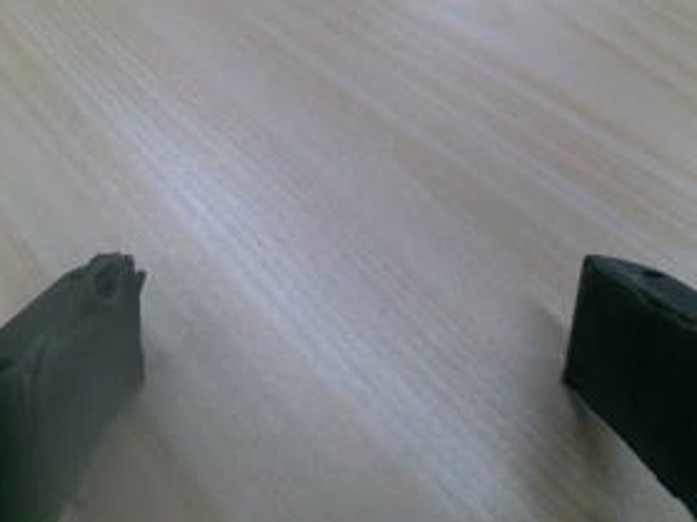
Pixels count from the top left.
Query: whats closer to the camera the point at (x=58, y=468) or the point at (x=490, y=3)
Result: point at (x=58, y=468)
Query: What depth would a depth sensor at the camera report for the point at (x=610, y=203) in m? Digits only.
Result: 0.126
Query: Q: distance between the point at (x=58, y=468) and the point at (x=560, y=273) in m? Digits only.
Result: 0.098
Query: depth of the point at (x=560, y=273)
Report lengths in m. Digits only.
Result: 0.117
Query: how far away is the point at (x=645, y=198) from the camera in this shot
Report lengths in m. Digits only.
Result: 0.127
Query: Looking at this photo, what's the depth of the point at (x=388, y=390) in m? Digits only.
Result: 0.103
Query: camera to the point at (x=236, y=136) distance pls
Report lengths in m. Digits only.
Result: 0.129
